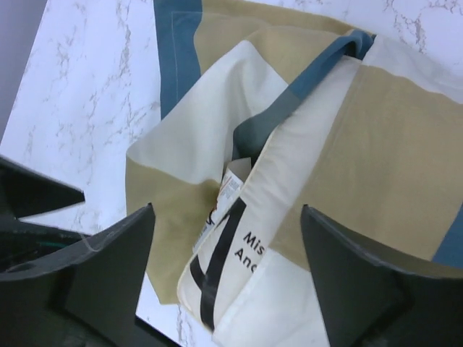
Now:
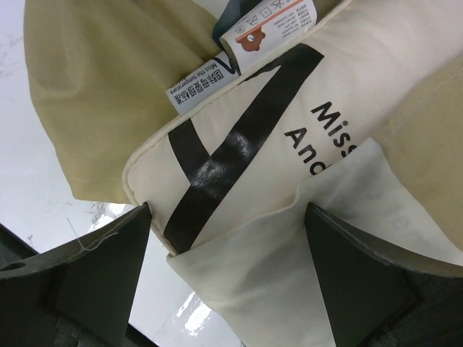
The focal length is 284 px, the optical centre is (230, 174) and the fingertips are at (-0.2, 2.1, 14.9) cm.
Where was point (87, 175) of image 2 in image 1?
[164, 287]
